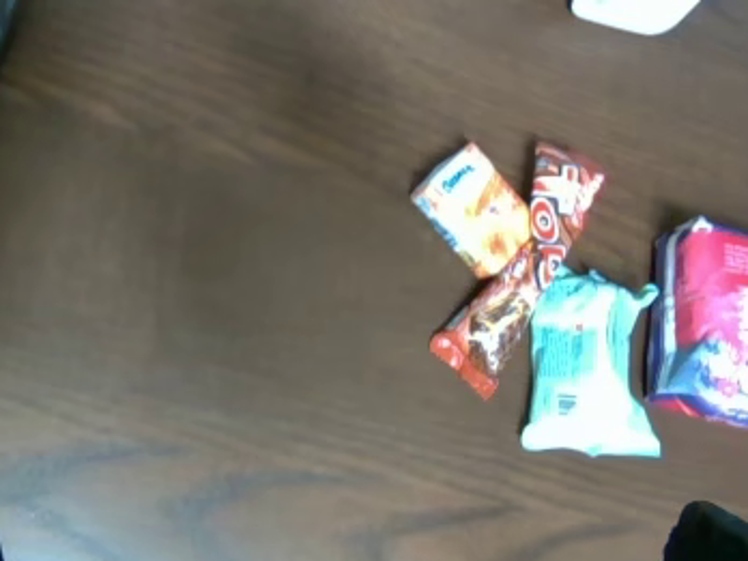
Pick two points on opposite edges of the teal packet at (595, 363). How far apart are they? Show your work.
Actual size ~ 11.2 cm
Opposite edges: (589, 454), (602, 278)
Size in pixels = sqrt((602 - 589)**2 + (454 - 278)**2) = 176 px
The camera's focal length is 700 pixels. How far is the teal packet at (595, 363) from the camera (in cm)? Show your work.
Distance from the camera = focal length * actual size / size in pixels = 700 * 11.2 / 176 = 44.5 cm
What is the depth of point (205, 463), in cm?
40.3
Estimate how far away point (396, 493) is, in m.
0.427
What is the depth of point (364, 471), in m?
0.424
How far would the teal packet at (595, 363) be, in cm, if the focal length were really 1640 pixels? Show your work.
Distance from the camera = focal length * actual size / size in pixels = 1640 * 11.2 / 176 = 104.4 cm
